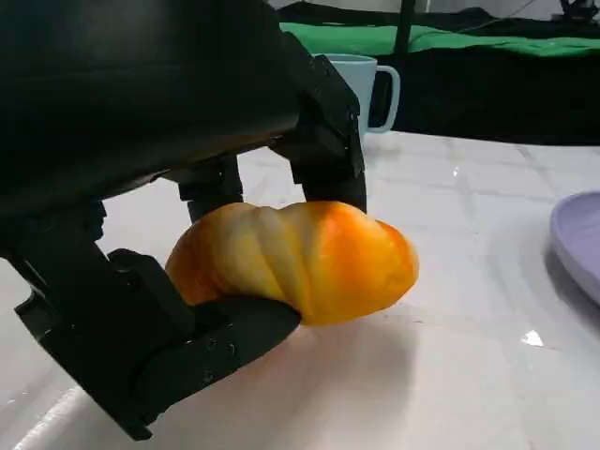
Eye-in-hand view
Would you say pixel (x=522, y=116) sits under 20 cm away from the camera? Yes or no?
No

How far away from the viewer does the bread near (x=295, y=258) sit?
11.6 cm

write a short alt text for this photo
a black robotic gripper holds a golden bread roll above a white tabletop.

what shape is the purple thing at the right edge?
it looks round with a curved rim, though only part of it is in view.

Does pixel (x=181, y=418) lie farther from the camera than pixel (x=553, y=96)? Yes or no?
No

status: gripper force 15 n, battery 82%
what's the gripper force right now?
15 n

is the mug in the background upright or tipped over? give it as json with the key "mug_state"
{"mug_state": "upright"}

